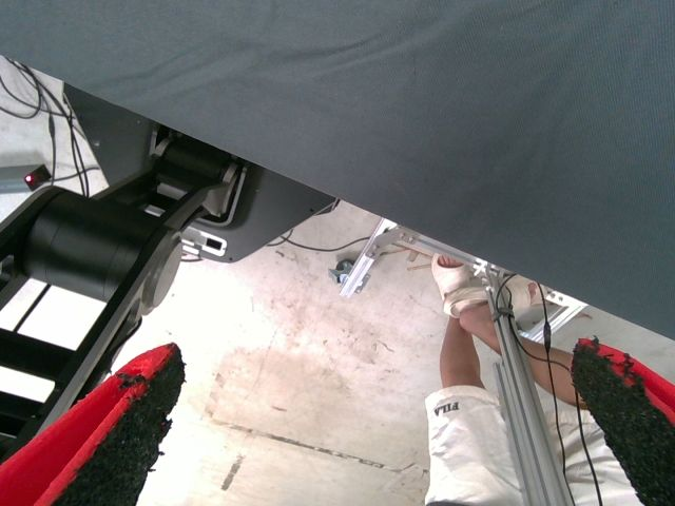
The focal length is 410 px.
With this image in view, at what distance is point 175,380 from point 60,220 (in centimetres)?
51.4

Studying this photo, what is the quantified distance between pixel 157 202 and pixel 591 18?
2.556 feet

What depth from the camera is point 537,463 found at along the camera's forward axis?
0.765 m

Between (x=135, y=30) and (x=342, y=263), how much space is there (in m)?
1.242

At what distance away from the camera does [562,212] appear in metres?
0.256

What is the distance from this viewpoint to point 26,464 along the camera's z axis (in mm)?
60

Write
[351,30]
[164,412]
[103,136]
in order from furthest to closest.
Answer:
[103,136] > [351,30] > [164,412]

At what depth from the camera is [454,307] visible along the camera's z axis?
4.050ft

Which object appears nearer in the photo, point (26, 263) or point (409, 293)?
point (26, 263)

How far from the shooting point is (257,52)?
0.215 m

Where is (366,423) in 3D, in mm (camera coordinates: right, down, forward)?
(116, 891, 2050)

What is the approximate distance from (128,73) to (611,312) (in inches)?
14.14

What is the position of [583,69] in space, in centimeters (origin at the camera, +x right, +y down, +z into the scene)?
(12.5, -9.3, 20.9)

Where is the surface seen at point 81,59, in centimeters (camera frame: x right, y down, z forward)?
(-14.5, -10.4, 22.2)

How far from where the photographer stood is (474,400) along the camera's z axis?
926mm

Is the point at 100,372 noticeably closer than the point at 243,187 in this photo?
Yes

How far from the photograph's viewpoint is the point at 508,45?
205mm

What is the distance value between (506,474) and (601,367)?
88.6 centimetres

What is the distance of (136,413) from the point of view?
74mm

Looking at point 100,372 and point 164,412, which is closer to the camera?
point 164,412

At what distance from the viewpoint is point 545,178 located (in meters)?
0.244

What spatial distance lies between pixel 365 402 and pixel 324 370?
29.8 centimetres

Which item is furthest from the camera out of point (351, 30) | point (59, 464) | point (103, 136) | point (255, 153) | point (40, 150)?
point (40, 150)
